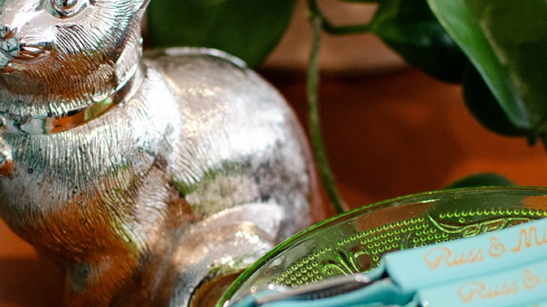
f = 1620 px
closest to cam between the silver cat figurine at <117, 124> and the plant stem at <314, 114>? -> Closer: the silver cat figurine
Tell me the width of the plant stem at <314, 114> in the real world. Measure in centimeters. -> Probably around 0.4 centimeters.
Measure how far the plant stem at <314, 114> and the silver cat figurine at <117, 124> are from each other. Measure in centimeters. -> roughly 11.3 centimeters
